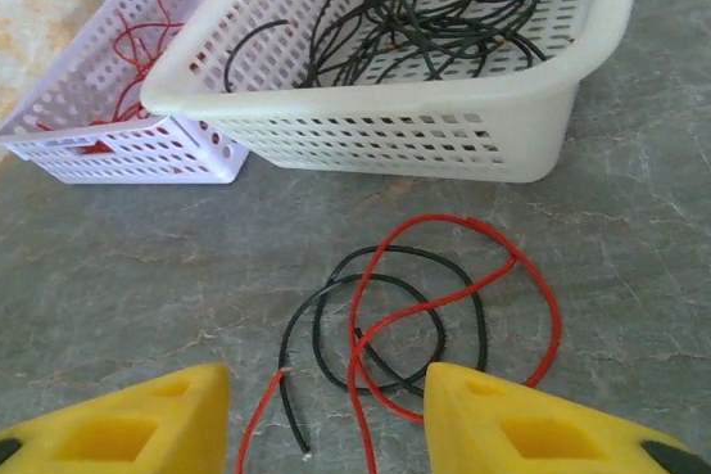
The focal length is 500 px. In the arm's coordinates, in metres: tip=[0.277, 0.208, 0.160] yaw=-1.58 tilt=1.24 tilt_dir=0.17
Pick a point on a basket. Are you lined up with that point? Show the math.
Basket: at (493, 126)
Going straight down, the gripper lands: below the image
Gap right in the image ≈ 0.044 m
Gap up in the image ≈ 0.129 m
Image right, in the arm's axes = (cos(yaw), sin(yaw)) = (cos(-1.58), sin(-1.58)) = (-0.009, -1.000)
Image up, in the arm's axes = (-sin(yaw), cos(yaw)) = (1.000, -0.009)
Move = gap right × image right + gap up × image up = 0.044 × (-0.009, -1.000) + 0.129 × (1.000, -0.009) = (0.129, -0.045) m
Goal = tip + move = (0.277, 0.208) + (0.129, -0.045) = (0.406, 0.163) m
Length of the move = √(0.129² + (-0.045)²) = 0.137 m
Lined up (within 0.02 m)? 0.137 ≥ 0.02, so no
